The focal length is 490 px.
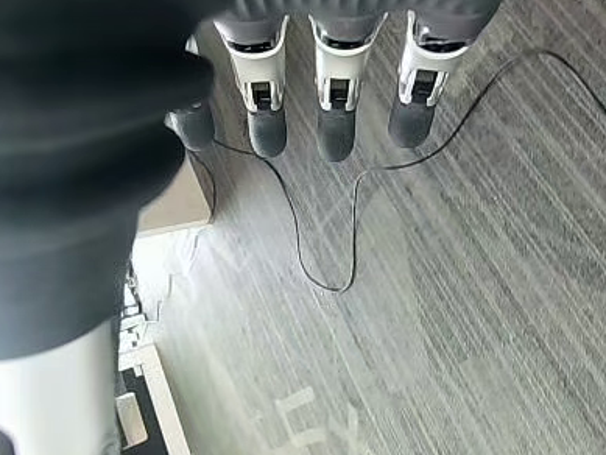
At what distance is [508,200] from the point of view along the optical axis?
0.77m

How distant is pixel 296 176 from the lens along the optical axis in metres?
1.27

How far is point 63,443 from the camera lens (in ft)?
0.21

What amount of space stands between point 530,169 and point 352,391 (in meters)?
0.78

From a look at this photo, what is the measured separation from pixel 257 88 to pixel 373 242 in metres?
0.93

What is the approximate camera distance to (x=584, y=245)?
687 millimetres

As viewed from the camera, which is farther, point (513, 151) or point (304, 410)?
point (304, 410)

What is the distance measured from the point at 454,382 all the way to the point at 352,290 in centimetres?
31.0

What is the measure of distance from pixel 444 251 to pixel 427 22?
2.752 feet

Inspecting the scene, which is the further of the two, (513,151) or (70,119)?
(513,151)

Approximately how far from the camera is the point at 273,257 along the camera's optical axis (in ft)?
4.88

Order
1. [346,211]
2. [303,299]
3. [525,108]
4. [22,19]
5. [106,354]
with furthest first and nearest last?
[303,299]
[346,211]
[525,108]
[106,354]
[22,19]

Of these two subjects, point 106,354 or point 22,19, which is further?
point 106,354

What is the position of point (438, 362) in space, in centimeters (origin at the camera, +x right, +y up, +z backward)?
(26.7, -26.5, -98.5)

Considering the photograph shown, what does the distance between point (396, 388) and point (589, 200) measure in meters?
0.63

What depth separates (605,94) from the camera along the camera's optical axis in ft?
2.03

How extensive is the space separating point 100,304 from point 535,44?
2.461 ft

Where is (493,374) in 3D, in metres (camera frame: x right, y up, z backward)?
(0.333, -0.258, -0.881)

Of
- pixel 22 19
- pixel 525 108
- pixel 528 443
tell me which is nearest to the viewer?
pixel 22 19

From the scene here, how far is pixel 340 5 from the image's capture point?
88 mm

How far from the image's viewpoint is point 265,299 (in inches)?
63.02

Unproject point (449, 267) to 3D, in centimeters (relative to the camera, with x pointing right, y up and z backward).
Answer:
(26.7, -7.2, -90.1)

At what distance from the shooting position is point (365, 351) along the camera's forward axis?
1.19 meters
